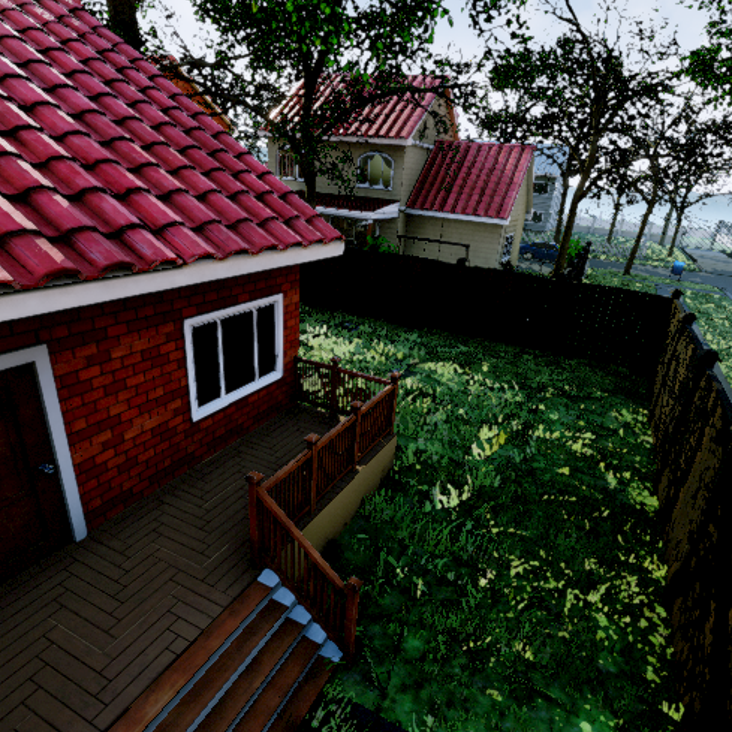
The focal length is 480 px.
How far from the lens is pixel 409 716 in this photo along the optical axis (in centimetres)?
436

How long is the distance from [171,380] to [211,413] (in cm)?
95

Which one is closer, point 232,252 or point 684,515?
point 232,252

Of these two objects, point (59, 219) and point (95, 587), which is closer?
point (59, 219)

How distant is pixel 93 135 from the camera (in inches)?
227

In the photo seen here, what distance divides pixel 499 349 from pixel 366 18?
10.7 m

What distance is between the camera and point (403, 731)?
166 inches

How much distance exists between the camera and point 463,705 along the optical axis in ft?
14.7

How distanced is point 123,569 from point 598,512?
22.0 feet

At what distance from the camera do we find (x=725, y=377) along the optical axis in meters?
14.5

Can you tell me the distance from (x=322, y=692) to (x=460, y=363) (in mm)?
9804

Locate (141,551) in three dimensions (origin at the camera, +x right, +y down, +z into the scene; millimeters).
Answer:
(-2422, 2020, 5125)

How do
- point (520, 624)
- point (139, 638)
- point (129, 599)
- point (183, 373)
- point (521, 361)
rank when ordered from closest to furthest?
point (139, 638), point (129, 599), point (520, 624), point (183, 373), point (521, 361)

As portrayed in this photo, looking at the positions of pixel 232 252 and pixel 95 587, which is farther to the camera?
pixel 232 252

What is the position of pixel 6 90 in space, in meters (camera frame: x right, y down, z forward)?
(-3.85, -2.94, 5.47)

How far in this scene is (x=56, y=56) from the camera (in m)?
6.60

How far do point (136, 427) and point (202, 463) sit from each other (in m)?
1.35

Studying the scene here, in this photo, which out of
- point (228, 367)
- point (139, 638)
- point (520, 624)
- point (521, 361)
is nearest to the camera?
point (139, 638)

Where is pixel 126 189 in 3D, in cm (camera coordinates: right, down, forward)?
(-249, -182, 520)

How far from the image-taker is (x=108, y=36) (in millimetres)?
8186

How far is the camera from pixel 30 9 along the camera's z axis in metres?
7.29

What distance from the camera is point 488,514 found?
7192 mm

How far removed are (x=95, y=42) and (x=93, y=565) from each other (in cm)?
751
